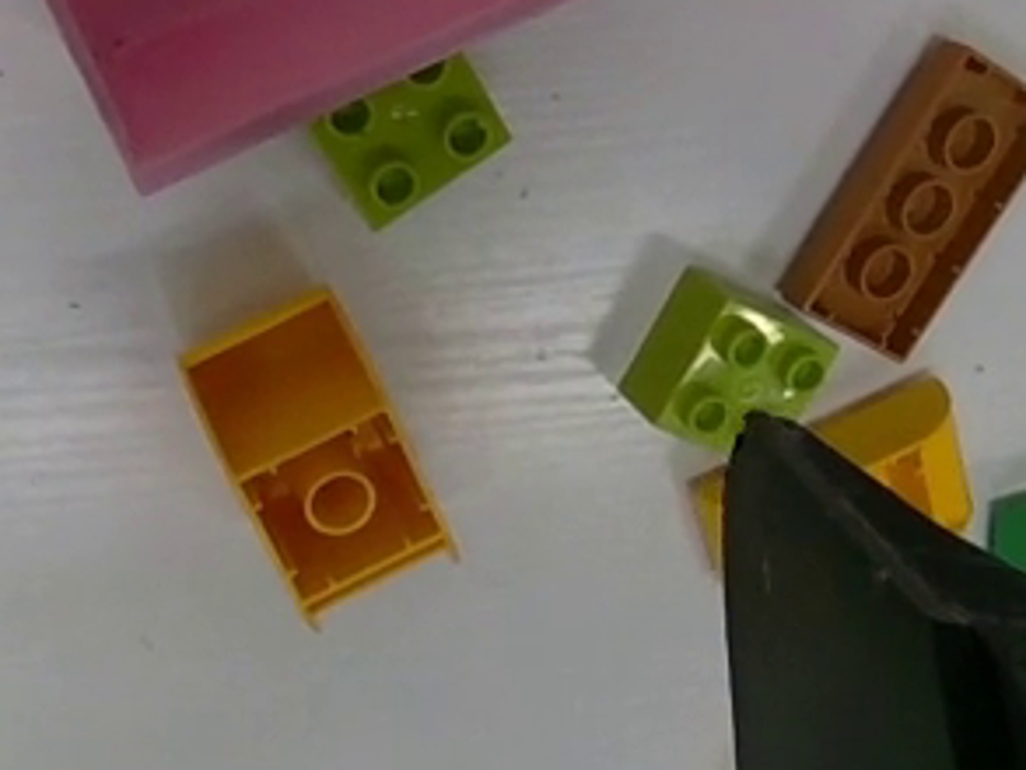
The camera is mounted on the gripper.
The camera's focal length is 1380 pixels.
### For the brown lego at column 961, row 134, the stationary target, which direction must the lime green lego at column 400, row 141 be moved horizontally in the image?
Right.

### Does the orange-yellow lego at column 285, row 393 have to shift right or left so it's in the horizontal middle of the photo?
Right.

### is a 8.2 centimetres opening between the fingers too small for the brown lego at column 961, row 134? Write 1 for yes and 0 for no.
0

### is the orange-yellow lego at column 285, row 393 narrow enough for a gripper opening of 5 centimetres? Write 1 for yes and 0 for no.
1

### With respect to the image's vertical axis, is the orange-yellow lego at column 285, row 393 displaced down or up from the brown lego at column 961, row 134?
Down.

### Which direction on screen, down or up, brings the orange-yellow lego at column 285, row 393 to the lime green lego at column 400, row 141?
Up.

